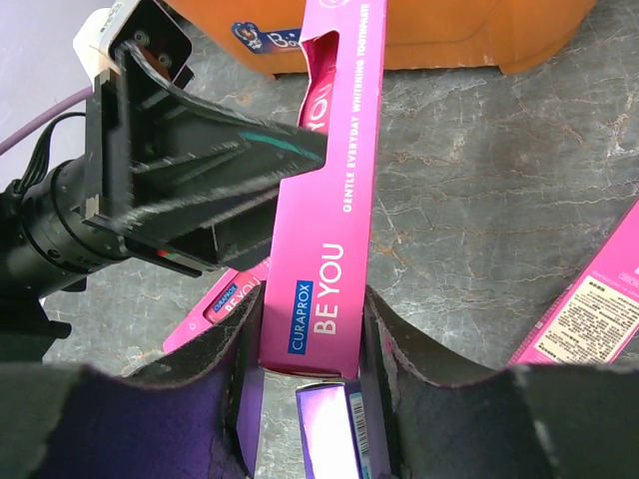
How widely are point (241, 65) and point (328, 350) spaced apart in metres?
0.44

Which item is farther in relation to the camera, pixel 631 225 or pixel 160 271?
pixel 160 271

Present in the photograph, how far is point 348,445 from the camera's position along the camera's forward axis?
0.26 metres

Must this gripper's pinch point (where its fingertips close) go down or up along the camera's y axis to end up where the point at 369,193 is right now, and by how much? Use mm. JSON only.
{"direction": "up", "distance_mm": 37}

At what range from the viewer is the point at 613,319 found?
8.71 inches

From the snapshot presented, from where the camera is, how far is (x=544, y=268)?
272 mm

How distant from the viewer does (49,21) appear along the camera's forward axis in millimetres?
558

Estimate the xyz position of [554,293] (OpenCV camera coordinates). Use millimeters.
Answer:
(162, 37, 265)

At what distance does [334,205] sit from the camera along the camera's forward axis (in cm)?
13.5

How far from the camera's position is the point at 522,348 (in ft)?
0.79

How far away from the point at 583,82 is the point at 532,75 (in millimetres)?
36

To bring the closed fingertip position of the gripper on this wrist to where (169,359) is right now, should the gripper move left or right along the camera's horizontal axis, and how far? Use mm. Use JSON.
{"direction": "left", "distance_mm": 29}

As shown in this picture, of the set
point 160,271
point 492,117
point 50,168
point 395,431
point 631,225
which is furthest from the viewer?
point 50,168

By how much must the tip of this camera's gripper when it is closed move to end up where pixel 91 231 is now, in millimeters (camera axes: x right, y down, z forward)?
(-107, -25, 38)

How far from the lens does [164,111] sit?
17.7cm

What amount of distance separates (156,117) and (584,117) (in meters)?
0.29

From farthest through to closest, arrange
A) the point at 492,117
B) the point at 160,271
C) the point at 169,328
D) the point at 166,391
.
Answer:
the point at 160,271
the point at 169,328
the point at 492,117
the point at 166,391

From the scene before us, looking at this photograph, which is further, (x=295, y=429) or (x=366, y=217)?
(x=295, y=429)

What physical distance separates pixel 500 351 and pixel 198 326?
0.26 m

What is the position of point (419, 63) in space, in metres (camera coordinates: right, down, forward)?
(0.084, -0.146, 0.320)

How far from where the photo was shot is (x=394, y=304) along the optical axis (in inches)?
12.42

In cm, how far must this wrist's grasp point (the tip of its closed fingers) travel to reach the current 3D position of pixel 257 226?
5.3

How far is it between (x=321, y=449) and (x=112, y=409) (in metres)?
0.26

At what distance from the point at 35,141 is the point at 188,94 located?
542 mm

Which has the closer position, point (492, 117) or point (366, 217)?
point (366, 217)

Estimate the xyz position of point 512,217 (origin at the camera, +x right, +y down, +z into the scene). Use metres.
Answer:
(0.145, -0.017, 0.290)

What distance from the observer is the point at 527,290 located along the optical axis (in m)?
0.27
